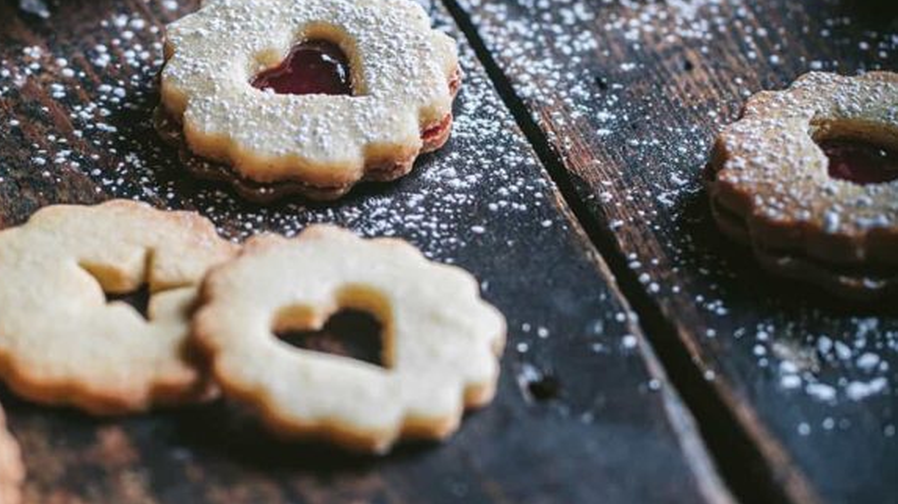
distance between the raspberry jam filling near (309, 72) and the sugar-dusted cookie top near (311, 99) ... 1.5 centimetres
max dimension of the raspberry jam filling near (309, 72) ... 1.8 centimetres
